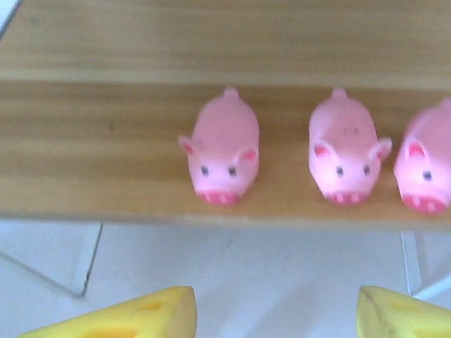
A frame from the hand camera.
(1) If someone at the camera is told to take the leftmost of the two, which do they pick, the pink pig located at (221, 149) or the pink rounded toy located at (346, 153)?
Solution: The pink pig.
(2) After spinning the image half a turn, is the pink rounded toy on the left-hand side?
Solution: Yes.
